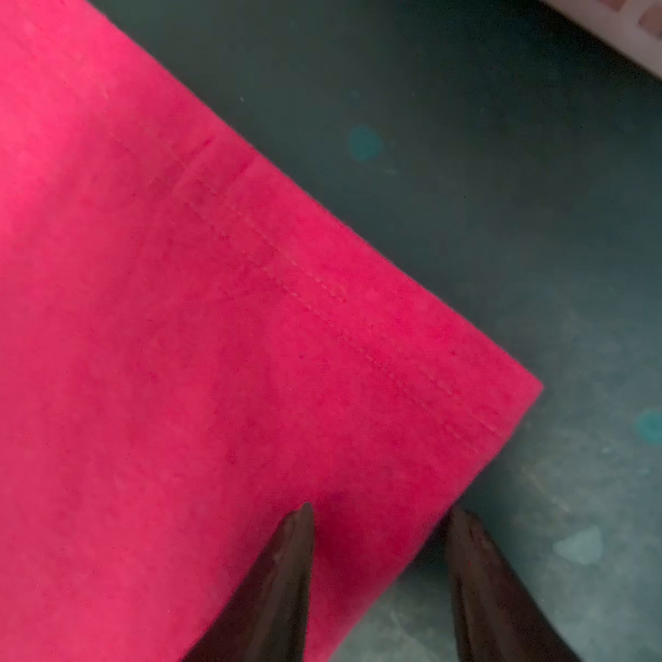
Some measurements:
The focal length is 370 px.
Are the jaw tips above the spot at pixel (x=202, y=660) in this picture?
yes

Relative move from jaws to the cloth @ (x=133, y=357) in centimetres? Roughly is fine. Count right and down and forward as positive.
[-7, -3, 3]

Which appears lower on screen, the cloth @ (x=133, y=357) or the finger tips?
the finger tips

